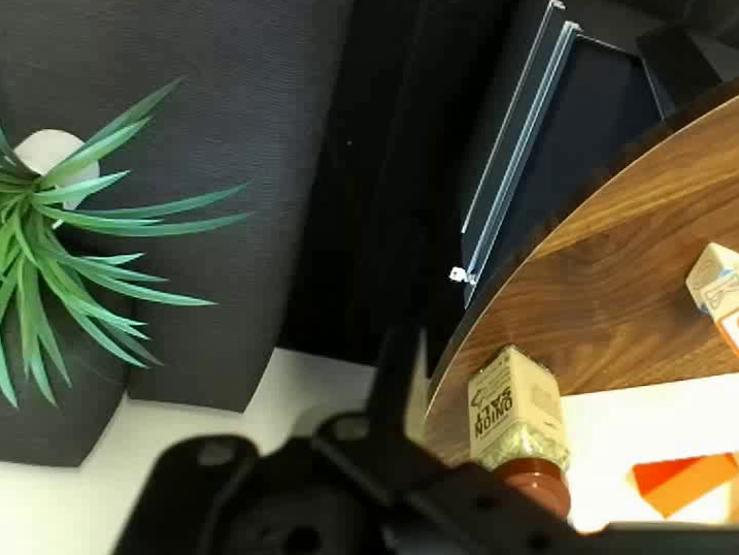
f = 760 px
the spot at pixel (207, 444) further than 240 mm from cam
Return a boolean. False
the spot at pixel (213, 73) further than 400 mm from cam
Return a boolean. True
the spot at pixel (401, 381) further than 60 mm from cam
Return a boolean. True
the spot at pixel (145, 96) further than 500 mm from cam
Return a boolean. True
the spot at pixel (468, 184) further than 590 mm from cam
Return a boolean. True
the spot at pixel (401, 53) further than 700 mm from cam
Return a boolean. True
